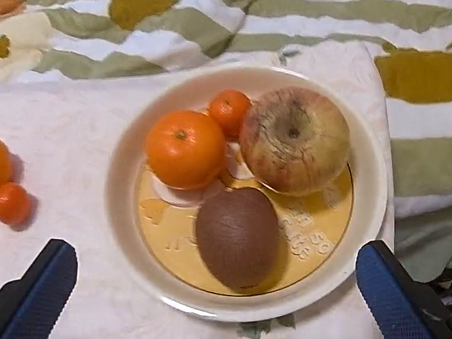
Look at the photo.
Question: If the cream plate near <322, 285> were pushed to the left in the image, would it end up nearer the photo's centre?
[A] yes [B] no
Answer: A

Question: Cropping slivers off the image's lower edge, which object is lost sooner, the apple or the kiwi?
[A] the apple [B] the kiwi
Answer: B

